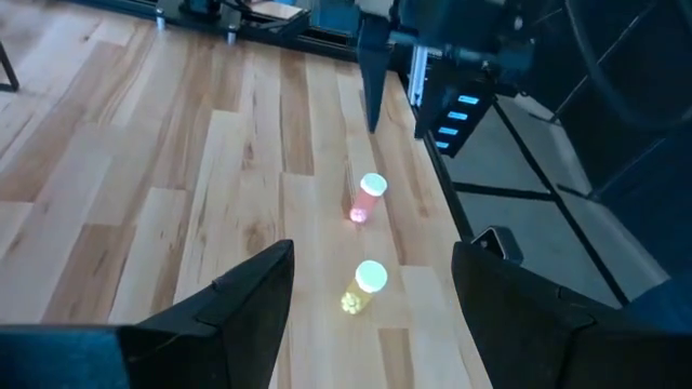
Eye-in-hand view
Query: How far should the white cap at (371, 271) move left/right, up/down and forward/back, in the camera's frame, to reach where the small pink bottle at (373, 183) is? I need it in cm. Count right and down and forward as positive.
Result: [0.7, -7.9, 7.2]
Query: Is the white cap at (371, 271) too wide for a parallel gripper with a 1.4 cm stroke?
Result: Yes.
